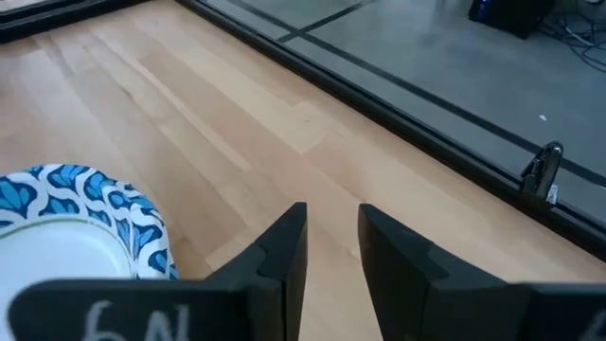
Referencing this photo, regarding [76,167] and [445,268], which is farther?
[76,167]

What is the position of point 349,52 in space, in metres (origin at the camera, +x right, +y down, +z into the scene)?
(0.370, -0.928, 2.398)

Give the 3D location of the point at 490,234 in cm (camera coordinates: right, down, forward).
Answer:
(17.2, 5.8, 28.1)

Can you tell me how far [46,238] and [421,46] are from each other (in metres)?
2.76

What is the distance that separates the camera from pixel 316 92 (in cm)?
41.9

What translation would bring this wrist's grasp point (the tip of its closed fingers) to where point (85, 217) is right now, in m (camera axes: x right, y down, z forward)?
(-0.149, 0.011, 0.086)

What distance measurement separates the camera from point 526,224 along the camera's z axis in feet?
0.94

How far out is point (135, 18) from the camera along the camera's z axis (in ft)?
1.87

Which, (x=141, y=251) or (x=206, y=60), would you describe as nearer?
(x=141, y=251)

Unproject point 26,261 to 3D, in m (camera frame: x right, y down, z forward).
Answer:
(-0.164, 0.054, 0.181)

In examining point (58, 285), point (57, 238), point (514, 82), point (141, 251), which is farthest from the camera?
point (514, 82)

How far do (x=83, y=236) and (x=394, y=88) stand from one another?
83.64 inches

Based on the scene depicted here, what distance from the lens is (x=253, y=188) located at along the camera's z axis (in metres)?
0.31

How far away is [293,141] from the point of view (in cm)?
35.8

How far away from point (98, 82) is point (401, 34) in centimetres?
266.7

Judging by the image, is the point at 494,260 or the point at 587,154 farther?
the point at 587,154

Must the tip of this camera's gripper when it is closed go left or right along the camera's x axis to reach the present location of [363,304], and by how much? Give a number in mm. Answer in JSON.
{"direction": "right", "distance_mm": 37}

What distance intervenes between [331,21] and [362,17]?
301 mm

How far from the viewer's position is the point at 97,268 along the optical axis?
0.18m

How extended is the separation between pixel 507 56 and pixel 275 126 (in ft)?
8.99

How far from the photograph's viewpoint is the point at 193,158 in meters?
0.34

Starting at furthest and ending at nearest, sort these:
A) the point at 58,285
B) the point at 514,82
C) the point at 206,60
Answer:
the point at 514,82, the point at 206,60, the point at 58,285

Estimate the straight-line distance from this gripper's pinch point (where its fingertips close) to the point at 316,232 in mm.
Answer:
176

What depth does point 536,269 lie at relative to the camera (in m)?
0.26

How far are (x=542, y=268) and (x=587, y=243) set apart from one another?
0.05 meters

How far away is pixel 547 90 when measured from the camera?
2083mm

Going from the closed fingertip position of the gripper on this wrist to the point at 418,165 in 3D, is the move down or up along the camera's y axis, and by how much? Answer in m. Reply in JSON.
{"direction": "up", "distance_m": 0.025}
